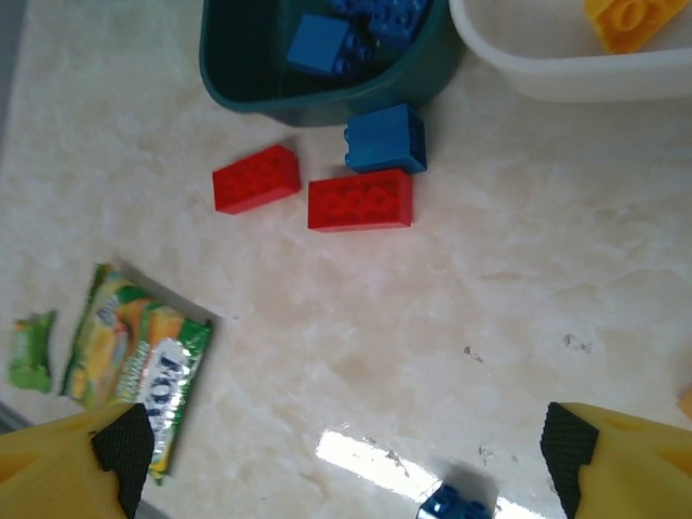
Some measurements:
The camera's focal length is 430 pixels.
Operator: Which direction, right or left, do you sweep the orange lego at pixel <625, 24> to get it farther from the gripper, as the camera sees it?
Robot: Right.
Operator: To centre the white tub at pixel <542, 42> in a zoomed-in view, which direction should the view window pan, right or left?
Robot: Right.
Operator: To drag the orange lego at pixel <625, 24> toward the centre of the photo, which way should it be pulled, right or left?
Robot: Left.
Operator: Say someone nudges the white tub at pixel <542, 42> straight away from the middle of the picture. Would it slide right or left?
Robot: Right.
